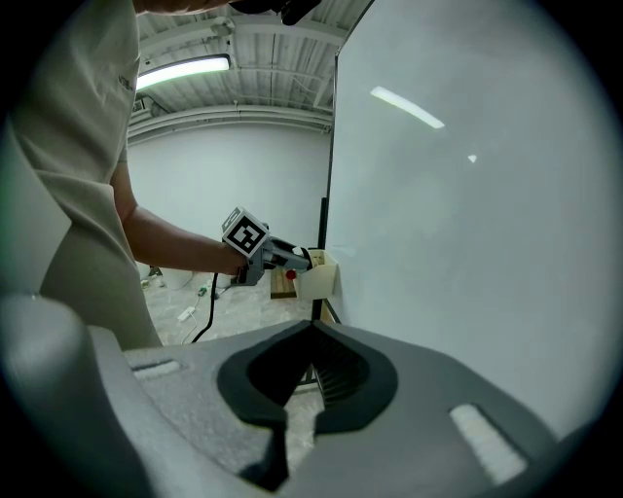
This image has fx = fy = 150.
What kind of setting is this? An indoor room with white walls
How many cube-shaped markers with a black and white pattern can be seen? There is one patterned cube marker.
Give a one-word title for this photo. Gripper
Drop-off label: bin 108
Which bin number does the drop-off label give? Bin 108
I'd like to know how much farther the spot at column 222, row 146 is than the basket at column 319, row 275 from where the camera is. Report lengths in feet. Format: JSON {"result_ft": 4.9}
